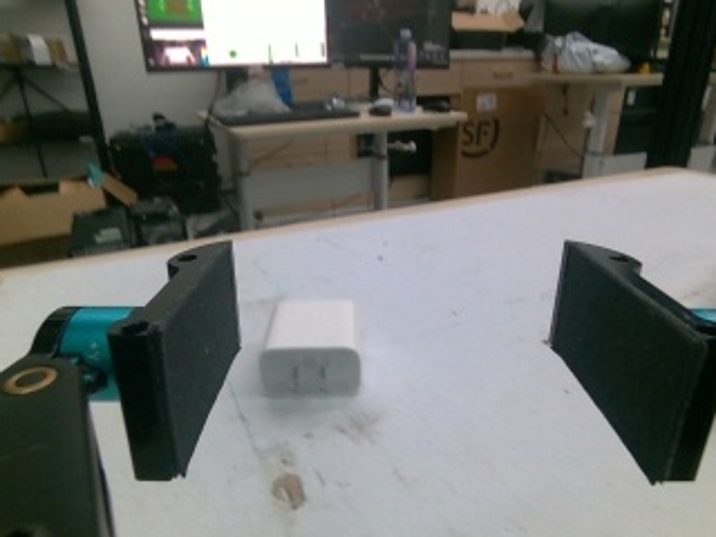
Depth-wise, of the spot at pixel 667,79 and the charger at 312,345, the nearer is the charger at 312,345.
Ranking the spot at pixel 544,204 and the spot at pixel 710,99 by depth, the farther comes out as the spot at pixel 710,99.
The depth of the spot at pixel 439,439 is 207 mm.
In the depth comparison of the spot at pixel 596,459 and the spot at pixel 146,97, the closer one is the spot at pixel 596,459.
